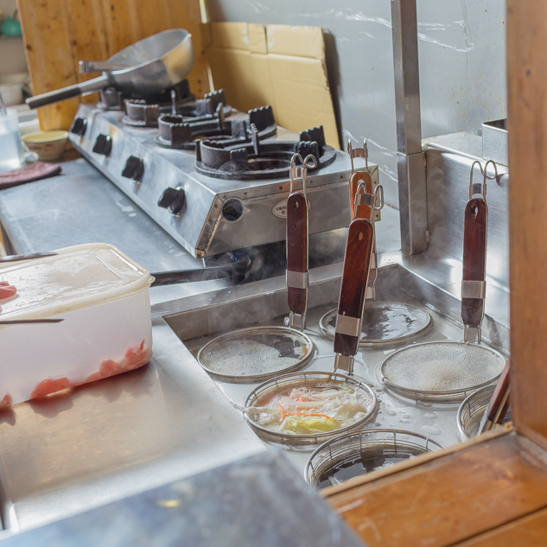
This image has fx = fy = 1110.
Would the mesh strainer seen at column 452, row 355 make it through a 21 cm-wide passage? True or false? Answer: True.
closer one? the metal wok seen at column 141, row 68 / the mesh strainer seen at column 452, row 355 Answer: The mesh strainer.
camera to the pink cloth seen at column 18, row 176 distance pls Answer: ~241.4 cm.
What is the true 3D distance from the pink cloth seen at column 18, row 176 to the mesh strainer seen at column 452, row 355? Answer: ~127.3 cm.
